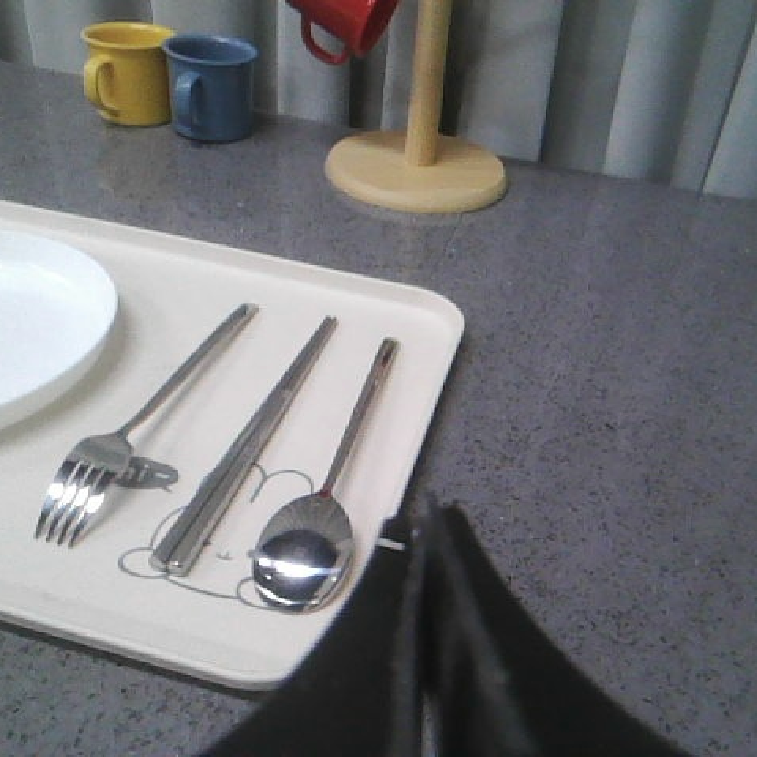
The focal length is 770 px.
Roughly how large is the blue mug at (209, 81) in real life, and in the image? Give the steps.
Real size ≈ 9.4 cm
Endpoints: (209, 35), (209, 141)
Size in the image = 141 - 35 = 106 px
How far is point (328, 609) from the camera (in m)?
0.289
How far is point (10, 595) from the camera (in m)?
0.280
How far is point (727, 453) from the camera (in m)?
0.386
